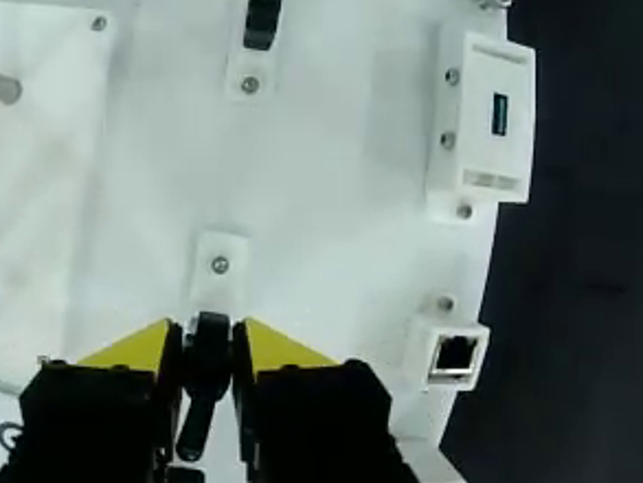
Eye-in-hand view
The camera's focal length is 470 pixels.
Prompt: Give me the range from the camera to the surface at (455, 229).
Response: Looks like 15.4 cm.

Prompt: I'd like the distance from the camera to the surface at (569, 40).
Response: About 16.5 cm from the camera.

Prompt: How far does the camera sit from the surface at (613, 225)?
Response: The depth is 17.8 cm.

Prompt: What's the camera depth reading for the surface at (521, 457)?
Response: Approximately 18.4 cm.

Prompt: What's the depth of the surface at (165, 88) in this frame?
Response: Around 13.0 cm.

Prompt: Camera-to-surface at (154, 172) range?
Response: About 13.3 cm.

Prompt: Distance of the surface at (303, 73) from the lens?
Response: The depth is 13.9 cm.

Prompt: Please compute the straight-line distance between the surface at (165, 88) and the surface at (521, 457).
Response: Best guess: 21.1 cm.

